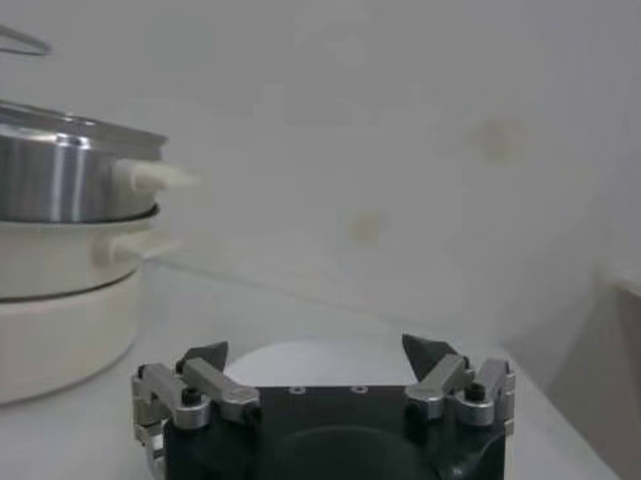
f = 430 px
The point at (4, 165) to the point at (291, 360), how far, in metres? 0.311 metres
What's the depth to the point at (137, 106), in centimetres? 68.9 centimetres
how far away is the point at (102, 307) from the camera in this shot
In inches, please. 13.8 inches
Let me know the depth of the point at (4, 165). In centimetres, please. 26.5 centimetres
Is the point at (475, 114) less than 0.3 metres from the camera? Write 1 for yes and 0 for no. 0
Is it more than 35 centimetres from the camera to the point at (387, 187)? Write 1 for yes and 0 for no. 1
